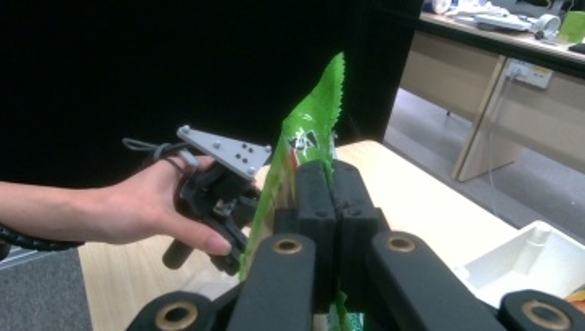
Where along the depth axis is point (518,124), counting from the camera? Use m. Roughly is fine. 1.5 metres.
In terms of distance to the camera, which is greater: point (58,29) or point (102,155)? Point (102,155).
Distance of point (18,143) from the lens? Use m. Roughly is fine. 1.1 metres.
